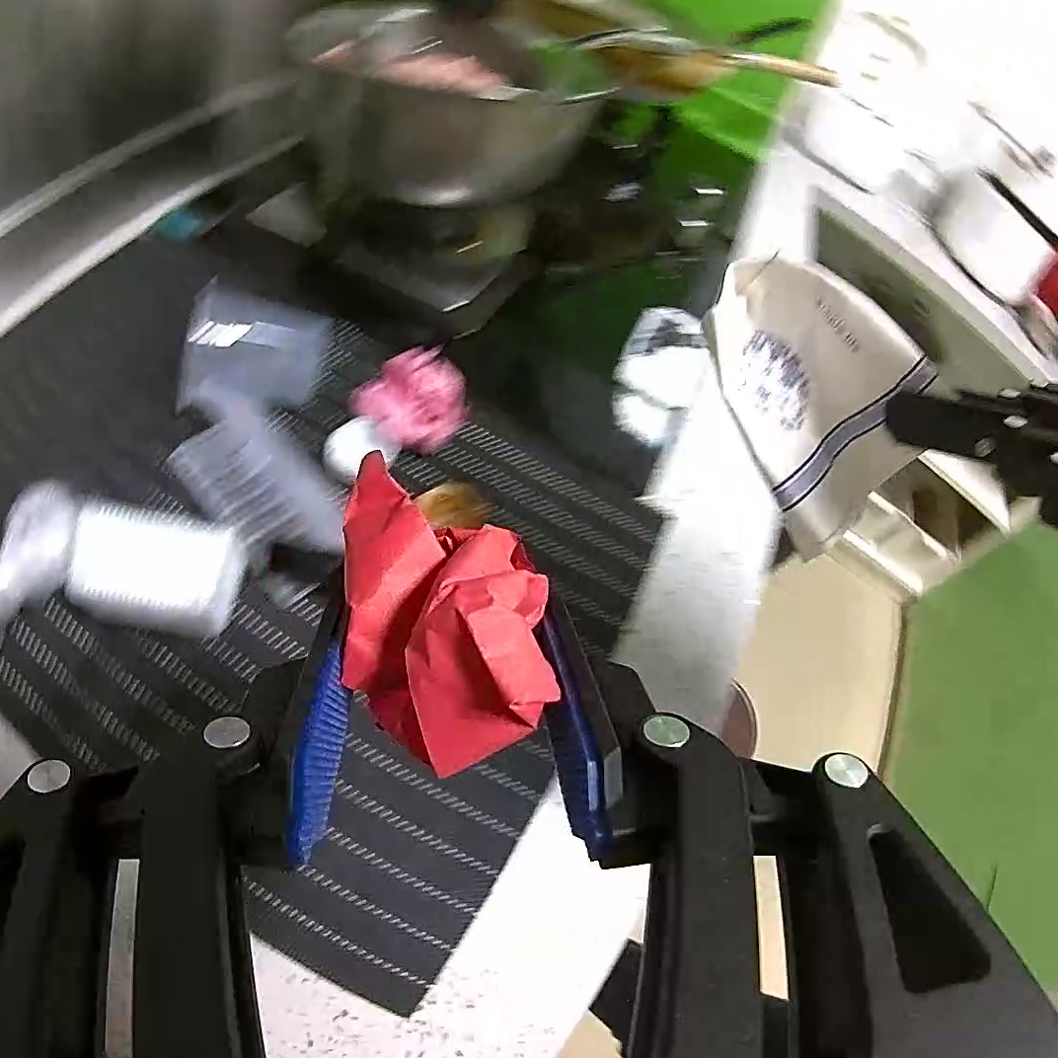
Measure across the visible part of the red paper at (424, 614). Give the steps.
Real size ≈ 3.4 cm
Opposite edges: (350, 613), (541, 616)
Size in the image = √((541 − 350)² + (616 − 613)²) = 191 px
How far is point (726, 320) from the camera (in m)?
0.18
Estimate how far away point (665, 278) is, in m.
0.48
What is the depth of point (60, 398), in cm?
31.7
